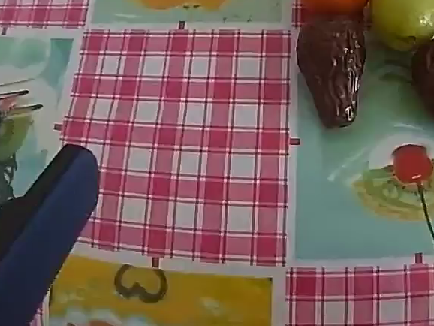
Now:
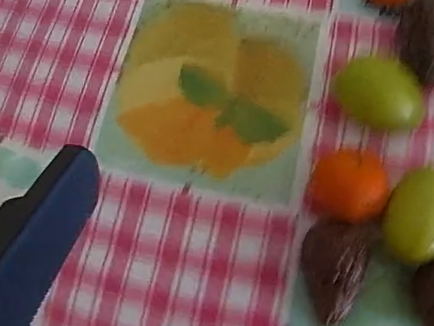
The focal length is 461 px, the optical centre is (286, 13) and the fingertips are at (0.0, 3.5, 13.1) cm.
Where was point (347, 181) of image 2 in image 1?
out of view
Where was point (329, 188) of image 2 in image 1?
out of view
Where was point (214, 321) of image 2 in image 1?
[224, 148]
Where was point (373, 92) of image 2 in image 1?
out of view
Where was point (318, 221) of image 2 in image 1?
[307, 20]
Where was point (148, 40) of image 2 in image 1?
out of view
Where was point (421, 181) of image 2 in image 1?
out of view
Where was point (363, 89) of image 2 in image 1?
out of view
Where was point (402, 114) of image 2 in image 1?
out of view
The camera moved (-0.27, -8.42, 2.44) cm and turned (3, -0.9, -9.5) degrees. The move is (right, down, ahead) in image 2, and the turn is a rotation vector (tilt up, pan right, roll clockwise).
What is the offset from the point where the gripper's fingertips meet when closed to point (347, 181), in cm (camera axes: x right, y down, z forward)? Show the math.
Same point in image 1: out of view, so can't triangulate
Depth by eye ≈ 21.0 cm
Right of the camera ≈ 3.0 cm
Down from the camera ≈ 8.0 cm
Offset = (right, down, depth) - fingertips = (3.0, 8.0, 21.0) - (0.0, 3.5, 13.1) = (3.0, 4.5, 7.9) cm
Is that point where the fingertips would close? no
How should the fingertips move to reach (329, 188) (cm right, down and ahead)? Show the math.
Same point in image 1: out of view, so can't triangulate
Depth by eye ≈ 21.1 cm
Right of the camera ≈ 2.1 cm
Down from the camera ≈ 8.5 cm
Offset = (right, down, depth) - fingertips = (2.1, 8.5, 21.1) - (0.0, 3.5, 13.1) = (2.1, 5.0, 8.0) cm
Is that point where the fingertips would close? no
